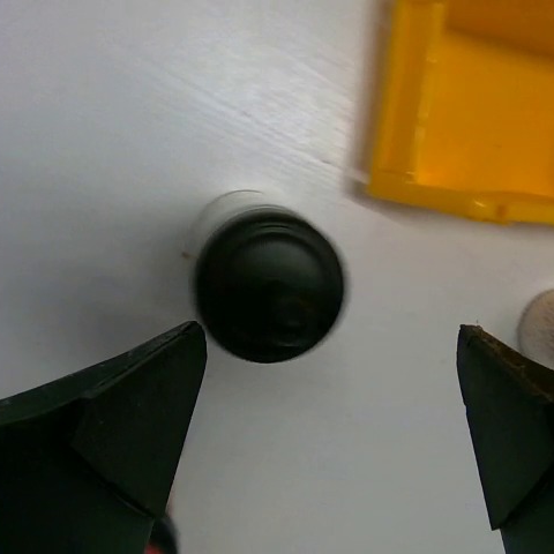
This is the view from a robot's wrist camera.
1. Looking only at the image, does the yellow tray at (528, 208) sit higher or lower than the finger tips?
higher
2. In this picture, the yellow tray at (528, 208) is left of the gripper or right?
right
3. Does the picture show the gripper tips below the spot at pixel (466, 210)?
yes
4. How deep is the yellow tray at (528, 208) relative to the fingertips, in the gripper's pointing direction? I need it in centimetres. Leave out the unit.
10.2
